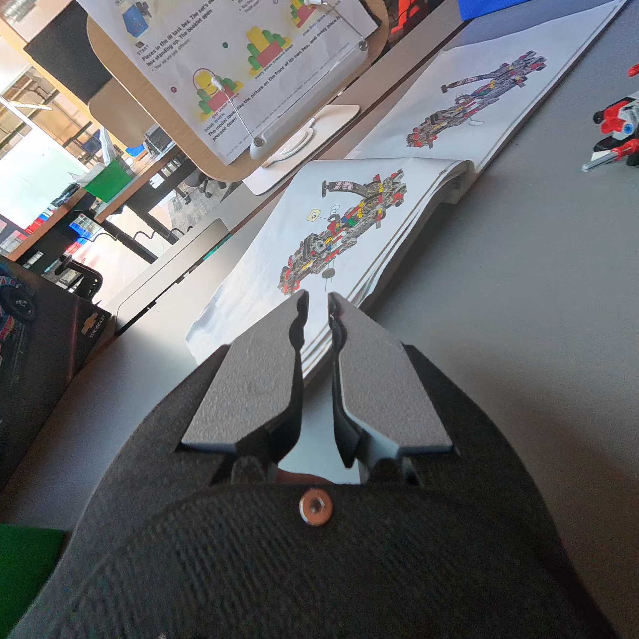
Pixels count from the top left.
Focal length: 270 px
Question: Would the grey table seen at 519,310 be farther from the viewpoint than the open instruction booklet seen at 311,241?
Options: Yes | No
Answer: No

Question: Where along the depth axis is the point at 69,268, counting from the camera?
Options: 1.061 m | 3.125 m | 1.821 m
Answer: 1.821 m

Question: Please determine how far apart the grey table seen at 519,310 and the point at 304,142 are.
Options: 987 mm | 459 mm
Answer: 459 mm

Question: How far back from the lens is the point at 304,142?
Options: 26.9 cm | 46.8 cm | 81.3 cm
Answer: 46.8 cm

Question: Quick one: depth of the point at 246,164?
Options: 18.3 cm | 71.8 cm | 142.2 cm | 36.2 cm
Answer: 36.2 cm

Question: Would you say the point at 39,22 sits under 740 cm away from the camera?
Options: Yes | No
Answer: Yes

